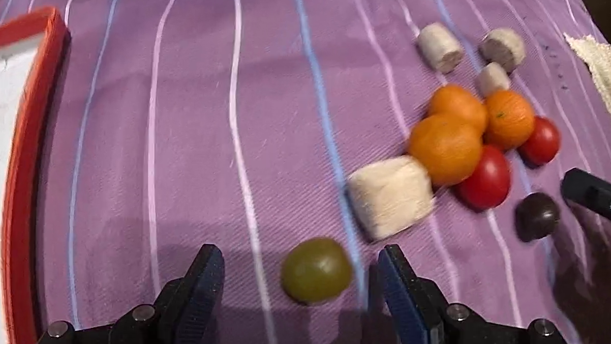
Can I get the width of the green round fruit near (315, 270), in cm? Number only.
=> 2.9
Tell which is farther away: the green round fruit near (315, 270) or the dark plum near (538, 216).
=> dark plum
